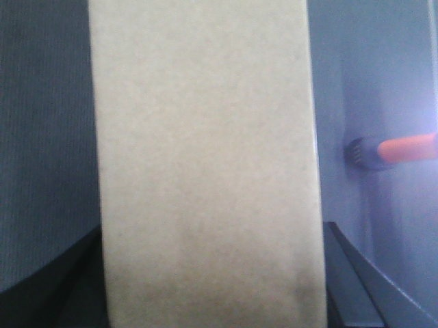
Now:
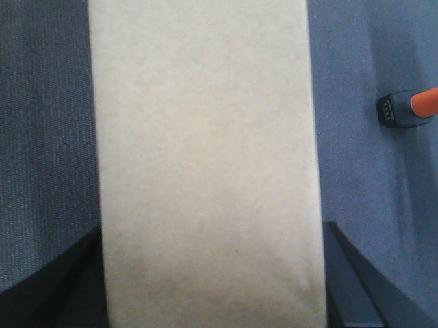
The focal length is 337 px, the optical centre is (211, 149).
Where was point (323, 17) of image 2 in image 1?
hidden
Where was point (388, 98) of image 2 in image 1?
[359, 142]
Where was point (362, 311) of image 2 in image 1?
on the gripper
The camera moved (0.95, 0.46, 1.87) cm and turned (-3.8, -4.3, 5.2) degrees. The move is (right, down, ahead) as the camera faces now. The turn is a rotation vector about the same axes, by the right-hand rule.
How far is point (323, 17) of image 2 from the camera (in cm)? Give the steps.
Same point in image 1: hidden, so can't triangulate
Estimated depth: about 33.6 cm
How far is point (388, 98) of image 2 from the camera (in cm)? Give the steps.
Same point in image 1: (359, 142)
Lens distortion: small
With the camera's turn undone = (359, 142) rotated by (3.8, 4.3, -5.2) degrees = (389, 104)
Parallax in y = 104 - 98 = 6 px, too small to triangulate
Estimated depth: about 38.1 cm
